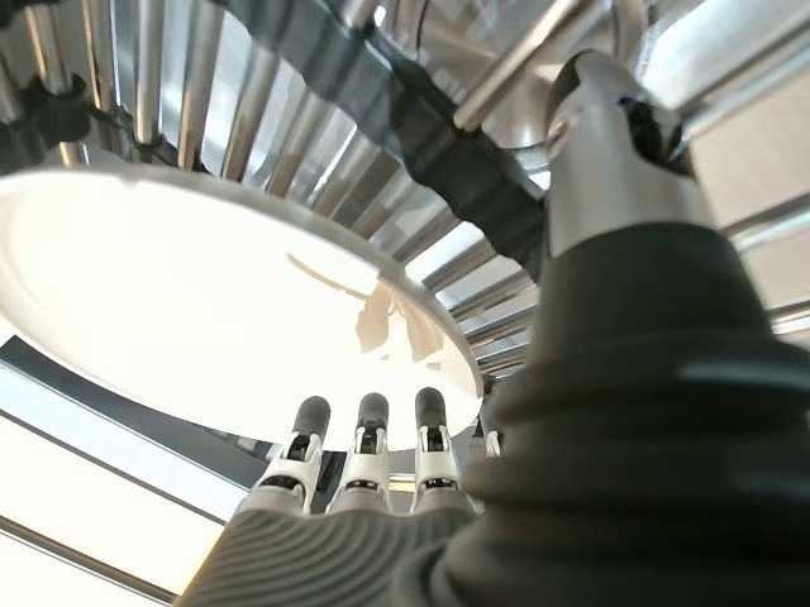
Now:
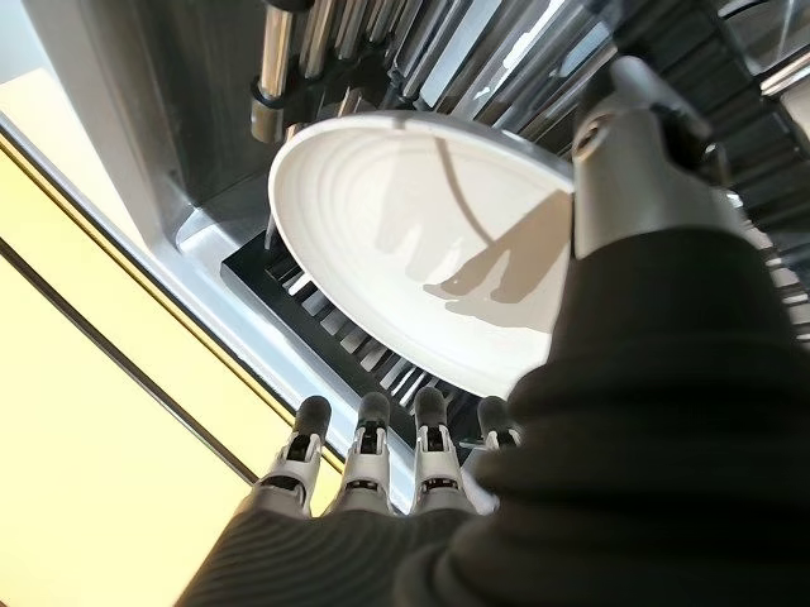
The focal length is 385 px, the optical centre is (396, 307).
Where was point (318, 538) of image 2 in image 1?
on the gripper
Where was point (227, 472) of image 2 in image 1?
[54, 568]
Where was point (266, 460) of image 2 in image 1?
[105, 541]
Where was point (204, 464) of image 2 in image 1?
[21, 566]
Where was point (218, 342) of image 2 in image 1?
[12, 417]
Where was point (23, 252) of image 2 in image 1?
out of view
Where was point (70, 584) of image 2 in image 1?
out of view
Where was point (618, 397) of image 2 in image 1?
on the gripper
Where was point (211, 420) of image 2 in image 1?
[21, 512]
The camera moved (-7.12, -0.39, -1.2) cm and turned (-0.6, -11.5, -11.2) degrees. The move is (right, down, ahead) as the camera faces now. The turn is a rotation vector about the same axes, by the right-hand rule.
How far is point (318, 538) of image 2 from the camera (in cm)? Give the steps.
Same point in image 1: it moves with the camera, so can't triangulate
Depth ≈ 6.4 cm
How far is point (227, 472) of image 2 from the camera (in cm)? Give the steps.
Same point in image 1: (54, 568)
Lens distortion: small
With the camera's turn undone = (54, 568) rotated by (0.6, 11.5, 11.2) degrees = (139, 471)
Shift in x = 139 - 227 = -88 px
Pixels from centre = 139 - 396 = -257 px
Depth = (focal length * move right - pixels from centre * move ahead) / shift = (385 * (-7.12) - (-257) * (-1.2)) / (-88) = (-2741.2 - 308.4) / (-88) = -3049.6 / (-88) = 34.7 cm
